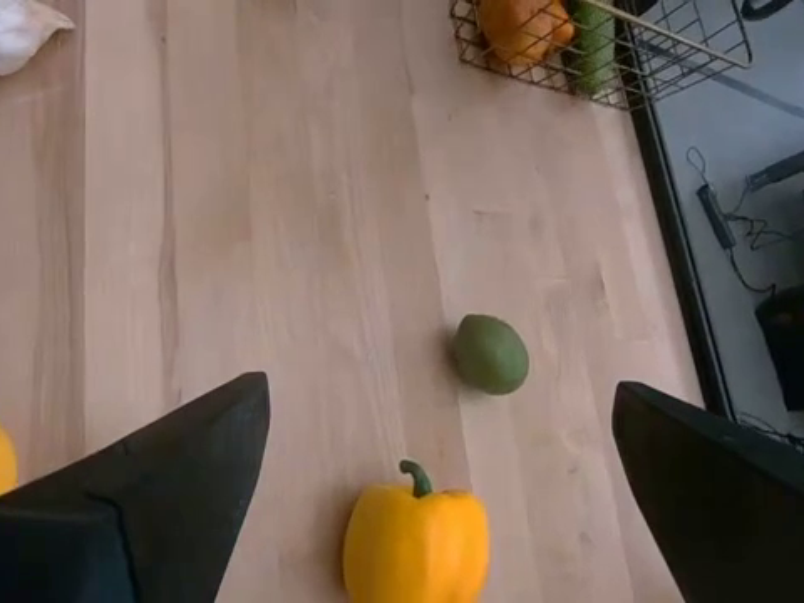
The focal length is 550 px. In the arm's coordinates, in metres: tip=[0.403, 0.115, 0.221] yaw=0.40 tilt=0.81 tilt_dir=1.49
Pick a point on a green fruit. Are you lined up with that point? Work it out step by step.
Green fruit: at (488, 344)
Where the gripper would land if lowered straight down: (238, 460)
Offset right in the image ≈ 0.154 m
Offset up in the image ≈ 0.079 m
Image right, in the arm's axes = (cos(yaw), sin(yaw)) = (cos(0.40), sin(0.40)) = (0.921, 0.389)
Image up, in the arm's axes = (-sin(yaw), cos(yaw)) = (-0.389, 0.921)
Move = offset right * image right + offset up * image up = 0.154 * (0.921, 0.389) + 0.079 * (-0.389, 0.921) = (0.111, 0.133) m
Target = tip + move = (0.403, 0.115) + (0.111, 0.133) = (0.514, 0.248) m
Distance to move = sqrt(0.111^2 + 0.133^2) = 0.173 m
Lined up (within 0.02 m)? 0.173 >= 0.02, so no
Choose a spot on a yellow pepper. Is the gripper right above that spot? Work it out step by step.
Yellow pepper: at (417, 543)
Where the gripper would land if lowered straight down: (238, 460)
Offset right in the image ≈ 0.082 m
Offset up in the image ≈ -0.041 m
Image right, in the arm's axes = (cos(yaw), sin(yaw)) = (cos(0.40), sin(0.40)) = (0.921, 0.389)
Image up, in the arm's axes = (-sin(yaw), cos(yaw)) = (-0.389, 0.921)
Move = offset right * image right + offset up * image up = 0.082 * (0.921, 0.389) + (-0.041) * (-0.389, 0.921) = (0.091, -0.006) m
Target = tip + move = (0.403, 0.115) + (0.091, -0.006) = (0.494, 0.109) m
Distance to move = sqrt(0.091^2 + (-0.006)^2) = 0.091 m
Lined up (within 0.02 m)? 0.091 >= 0.02, so no
